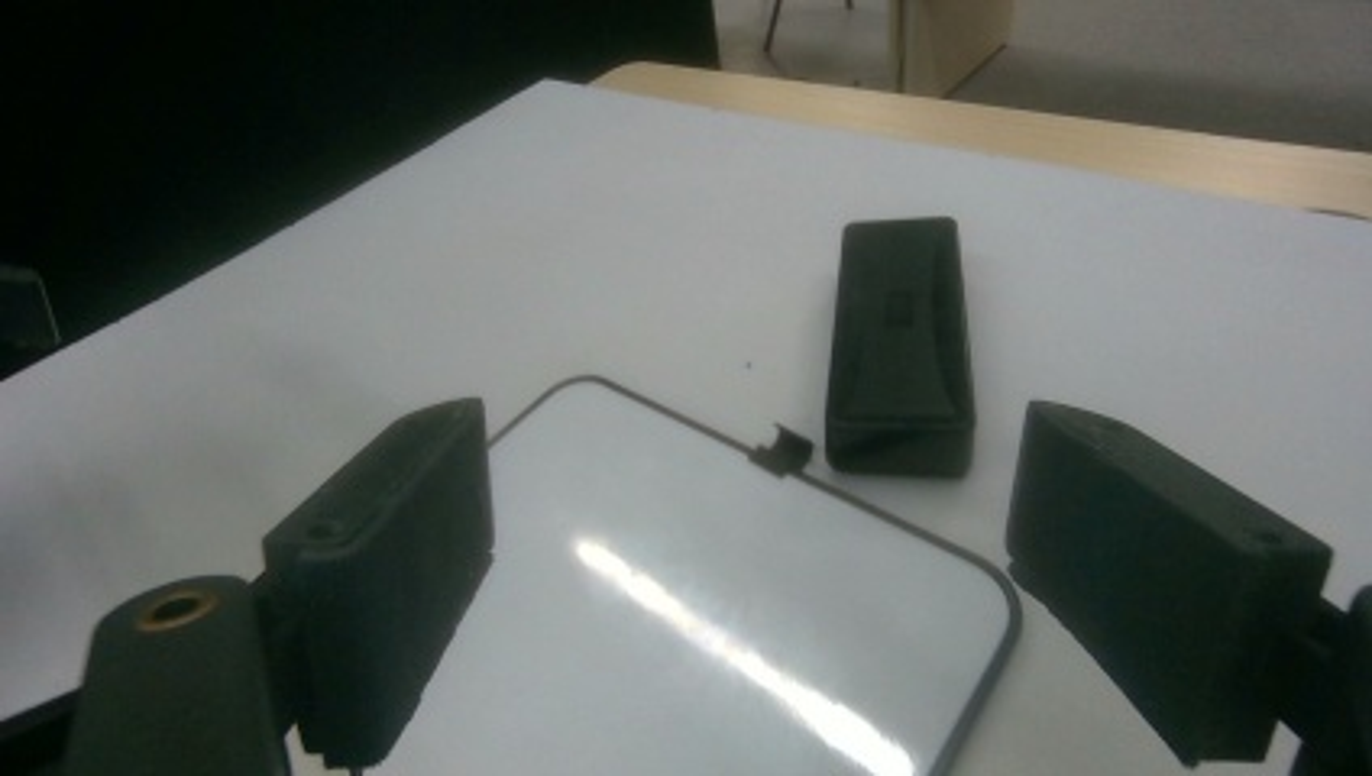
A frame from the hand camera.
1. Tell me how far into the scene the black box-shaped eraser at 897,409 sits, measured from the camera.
It's 24.1 centimetres away.
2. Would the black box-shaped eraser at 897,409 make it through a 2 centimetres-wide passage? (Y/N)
N
